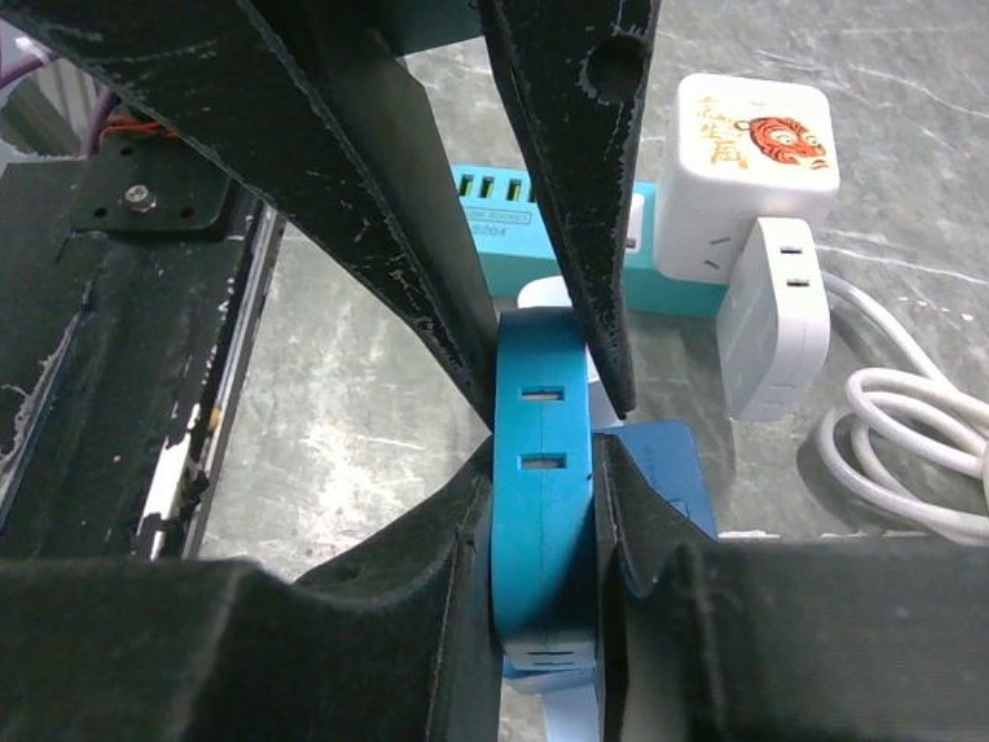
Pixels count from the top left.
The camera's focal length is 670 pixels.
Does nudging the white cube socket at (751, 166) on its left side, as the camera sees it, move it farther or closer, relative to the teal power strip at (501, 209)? farther
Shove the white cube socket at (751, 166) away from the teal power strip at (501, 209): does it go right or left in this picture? right
